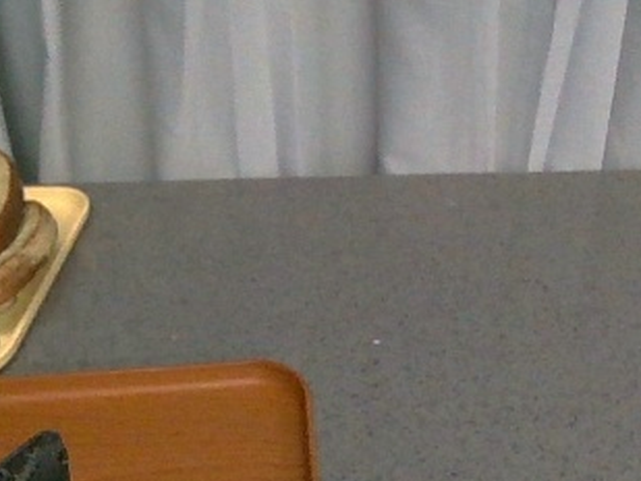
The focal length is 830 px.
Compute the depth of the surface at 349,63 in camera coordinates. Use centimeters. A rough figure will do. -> 66cm
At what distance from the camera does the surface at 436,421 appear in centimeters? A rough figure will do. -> 44cm
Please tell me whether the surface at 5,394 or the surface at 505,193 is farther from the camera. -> the surface at 505,193
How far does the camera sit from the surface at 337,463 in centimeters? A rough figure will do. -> 42cm
